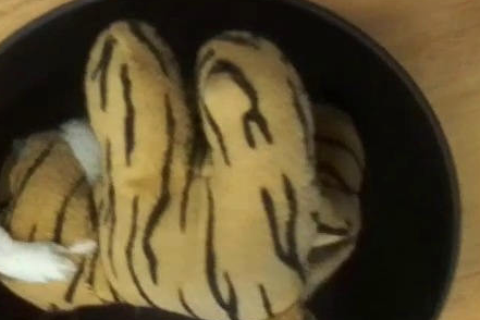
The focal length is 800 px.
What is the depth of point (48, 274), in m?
0.26
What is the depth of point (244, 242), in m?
0.22
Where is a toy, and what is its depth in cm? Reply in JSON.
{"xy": [175, 209], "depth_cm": 22.9}
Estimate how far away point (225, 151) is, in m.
0.21
